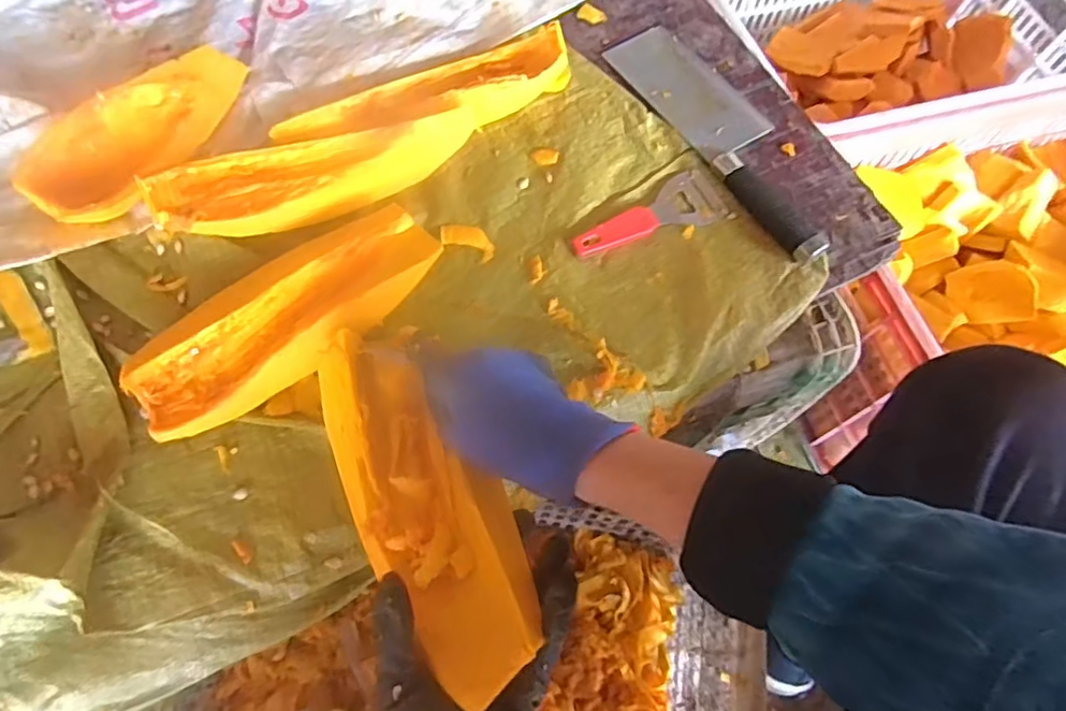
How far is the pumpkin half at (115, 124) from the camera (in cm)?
59.2
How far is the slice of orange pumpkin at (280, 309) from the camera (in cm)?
51.5
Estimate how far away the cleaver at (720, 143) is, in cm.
62.4
